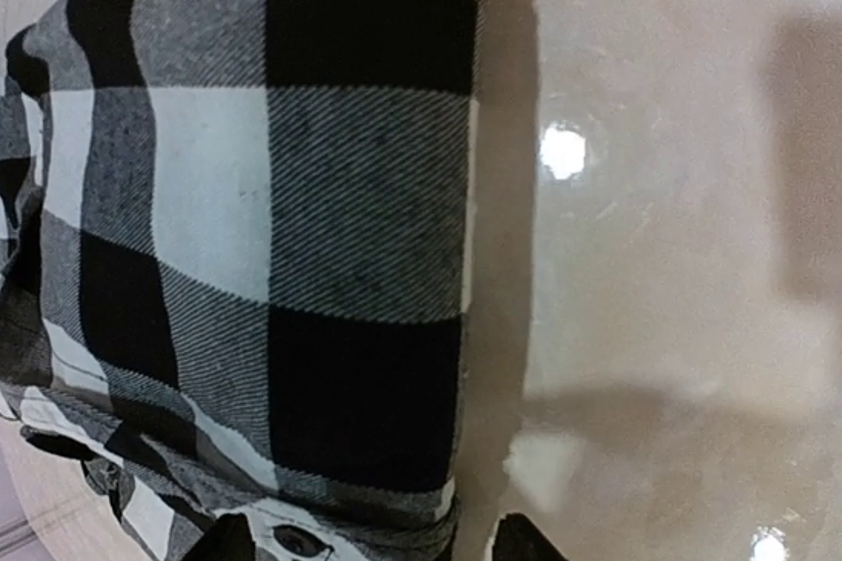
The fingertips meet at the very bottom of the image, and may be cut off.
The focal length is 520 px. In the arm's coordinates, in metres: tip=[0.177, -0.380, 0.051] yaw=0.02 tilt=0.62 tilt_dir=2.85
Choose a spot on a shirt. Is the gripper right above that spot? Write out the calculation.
Shirt: pixel (212, 160)
Spot straight below the gripper: (412, 503)
Offset right in the image: about -0.038 m
Offset up in the image: about 0.071 m
Image right, in the arm's axes = (cos(yaw), sin(yaw)) = (cos(0.02), sin(0.02)) = (1.000, 0.020)
Image up, in the arm's axes = (-sin(yaw), cos(yaw)) = (-0.020, 1.000)
Move = offset right * image right + offset up * image up = -0.038 * (1.000, 0.020) + 0.071 * (-0.020, 1.000) = (-0.039, 0.070) m
Goal = tip + move = (0.177, -0.380) + (-0.039, 0.070) = (0.138, -0.310) m
Distance to move = sqrt((-0.039)^2 + 0.070^2) = 0.080 m
Lined up (within 0.02 m)? 0.080 >= 0.02, so no
